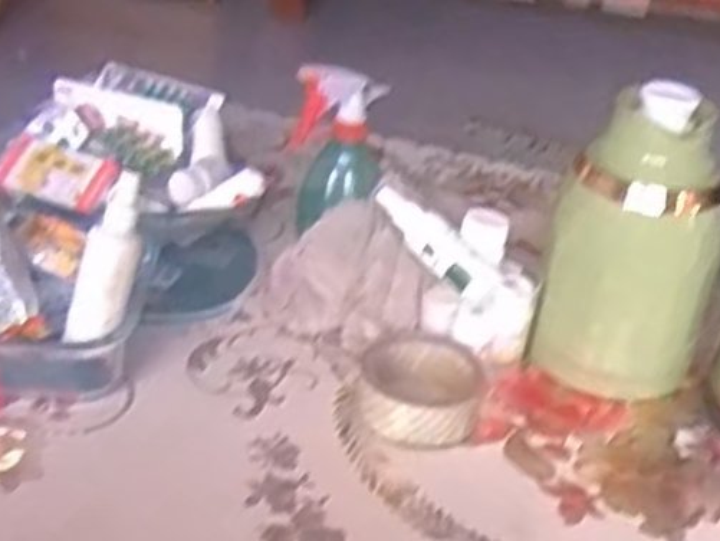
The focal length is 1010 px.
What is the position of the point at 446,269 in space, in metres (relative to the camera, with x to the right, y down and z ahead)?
(0.065, -0.001, 0.761)

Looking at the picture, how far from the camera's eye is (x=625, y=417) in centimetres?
76.6

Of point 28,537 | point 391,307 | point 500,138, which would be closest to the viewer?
point 28,537

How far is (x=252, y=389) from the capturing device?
75.7cm

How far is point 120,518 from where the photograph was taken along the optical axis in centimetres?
63.2

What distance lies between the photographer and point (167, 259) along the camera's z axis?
34.68 inches

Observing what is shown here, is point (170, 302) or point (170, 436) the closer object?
point (170, 436)

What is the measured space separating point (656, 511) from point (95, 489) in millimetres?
371

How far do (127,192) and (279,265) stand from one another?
0.653 ft

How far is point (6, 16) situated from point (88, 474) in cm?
232.6

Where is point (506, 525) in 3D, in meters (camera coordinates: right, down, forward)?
(0.096, 0.167, 0.658)

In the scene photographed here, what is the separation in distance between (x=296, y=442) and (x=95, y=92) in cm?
41.8

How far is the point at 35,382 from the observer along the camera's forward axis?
2.370 feet

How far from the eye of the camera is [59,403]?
724 millimetres

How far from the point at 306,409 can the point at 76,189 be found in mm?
274

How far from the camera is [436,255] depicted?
757mm

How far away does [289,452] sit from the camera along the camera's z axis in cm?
70.1

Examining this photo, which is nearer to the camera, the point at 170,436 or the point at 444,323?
the point at 170,436

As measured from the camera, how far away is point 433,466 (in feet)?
2.285

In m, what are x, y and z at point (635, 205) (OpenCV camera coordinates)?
(0.201, -0.048, 0.732)

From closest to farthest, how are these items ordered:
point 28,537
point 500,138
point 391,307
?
point 28,537, point 391,307, point 500,138

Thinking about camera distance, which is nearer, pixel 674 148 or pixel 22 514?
pixel 22 514

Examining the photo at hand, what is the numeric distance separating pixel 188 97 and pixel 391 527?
0.486m
